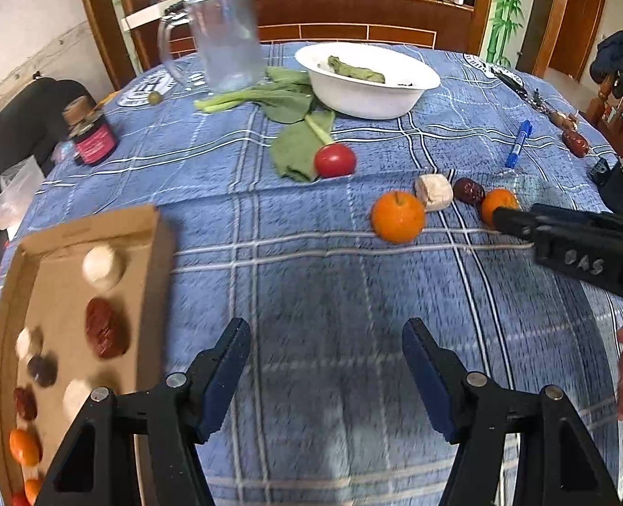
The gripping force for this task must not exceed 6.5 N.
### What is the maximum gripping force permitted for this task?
The maximum permitted gripping force is 6.5 N.

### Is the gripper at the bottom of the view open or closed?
It is open.

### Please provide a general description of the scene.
A table covered with a blue plaid cloth holds a white bowl, green leaves, a clear pitcher, a blue pen and several small food items, including orange and red round ones. A cardboard tray on the left contains more small items of various colours. Black gripper fingers appear at the bottom, and another black robotic part extends in from the right.

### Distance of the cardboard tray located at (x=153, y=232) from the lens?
16.0 centimeters.

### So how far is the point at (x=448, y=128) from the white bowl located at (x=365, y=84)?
11.3 centimeters.

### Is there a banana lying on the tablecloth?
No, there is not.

